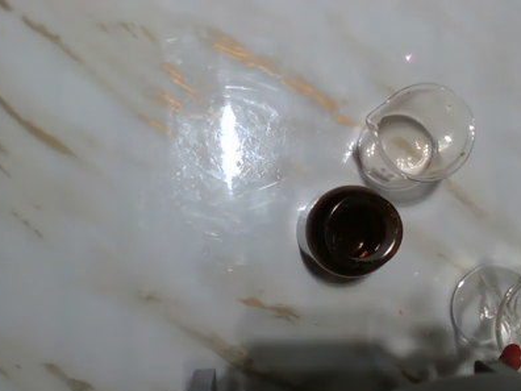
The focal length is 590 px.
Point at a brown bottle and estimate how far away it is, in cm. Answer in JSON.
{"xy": [351, 223], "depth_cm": 33.4}
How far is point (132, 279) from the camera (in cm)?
42.8
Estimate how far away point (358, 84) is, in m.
0.425
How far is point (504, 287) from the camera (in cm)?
42.8
